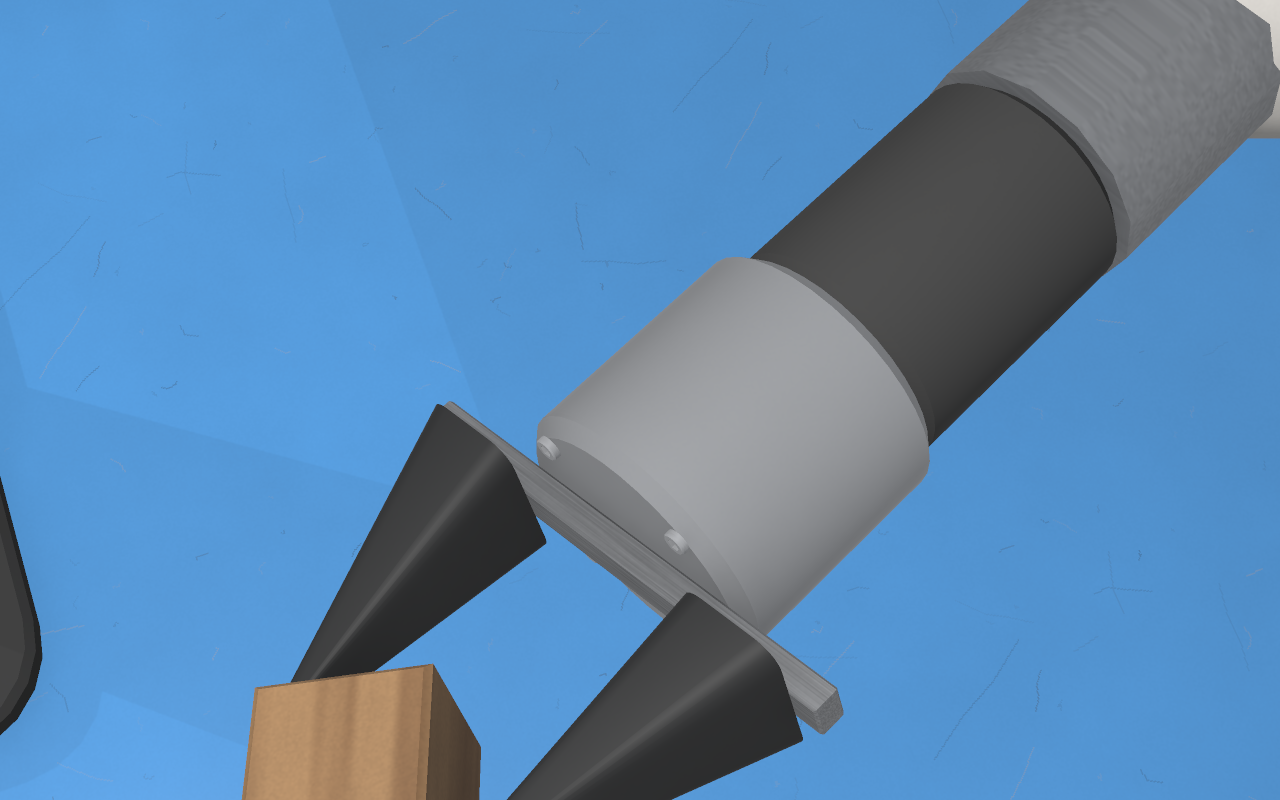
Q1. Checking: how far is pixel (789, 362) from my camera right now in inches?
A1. 14.3 inches

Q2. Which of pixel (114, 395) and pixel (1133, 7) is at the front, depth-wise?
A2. pixel (1133, 7)

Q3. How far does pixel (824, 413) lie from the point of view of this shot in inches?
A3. 14.2 inches

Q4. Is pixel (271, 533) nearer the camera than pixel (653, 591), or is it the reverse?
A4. pixel (653, 591)

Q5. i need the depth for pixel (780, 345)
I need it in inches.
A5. 14.3 inches

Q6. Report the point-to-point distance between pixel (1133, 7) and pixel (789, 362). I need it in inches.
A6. 4.2 inches

